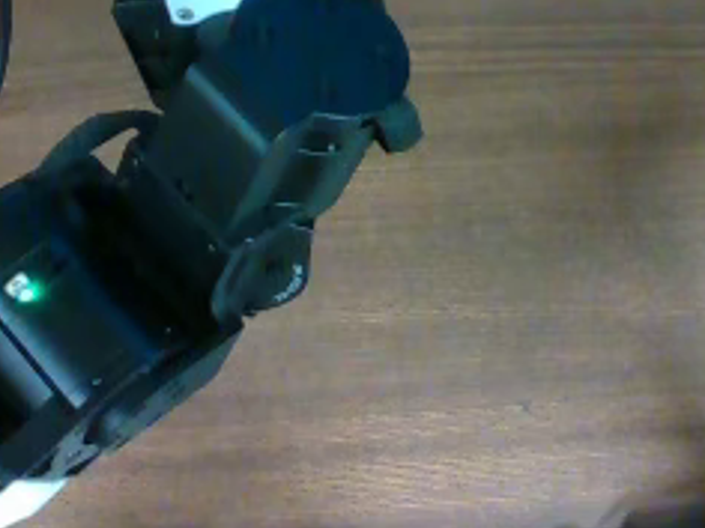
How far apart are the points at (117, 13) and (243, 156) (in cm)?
15.6
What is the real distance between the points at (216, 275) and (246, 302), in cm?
5.4
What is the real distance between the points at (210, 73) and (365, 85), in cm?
4.7
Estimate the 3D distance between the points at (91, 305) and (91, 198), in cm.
5.6
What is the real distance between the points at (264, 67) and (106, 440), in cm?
12.2
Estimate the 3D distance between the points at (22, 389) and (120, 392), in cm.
2.9
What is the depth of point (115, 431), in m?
0.40
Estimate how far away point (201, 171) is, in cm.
40.2
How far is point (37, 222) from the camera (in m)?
0.41
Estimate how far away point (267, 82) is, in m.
0.39
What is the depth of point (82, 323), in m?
0.40
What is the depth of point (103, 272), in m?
0.41
